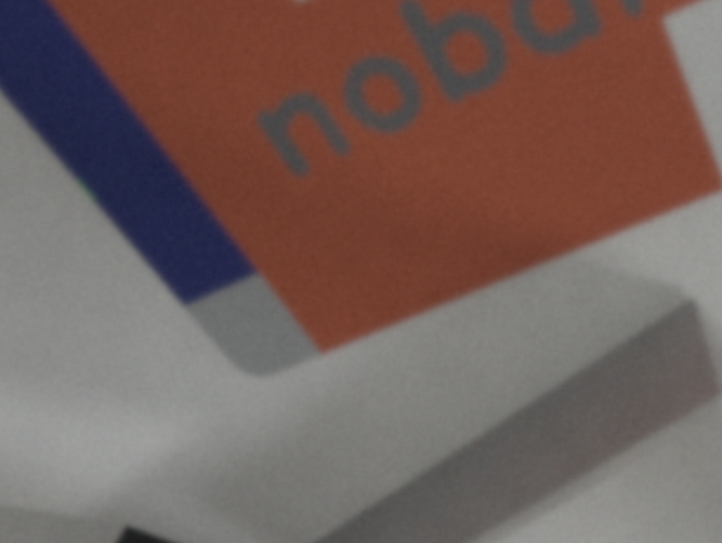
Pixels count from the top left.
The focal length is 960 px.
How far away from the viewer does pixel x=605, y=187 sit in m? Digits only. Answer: 0.086
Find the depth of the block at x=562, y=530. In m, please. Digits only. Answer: 0.089
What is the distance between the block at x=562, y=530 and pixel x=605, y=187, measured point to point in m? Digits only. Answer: 0.033
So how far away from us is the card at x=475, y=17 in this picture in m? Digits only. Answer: 0.079
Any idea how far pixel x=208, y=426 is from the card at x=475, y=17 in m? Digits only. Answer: 0.055
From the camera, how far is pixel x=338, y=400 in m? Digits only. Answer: 0.105
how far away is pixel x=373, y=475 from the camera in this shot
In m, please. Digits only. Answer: 0.111
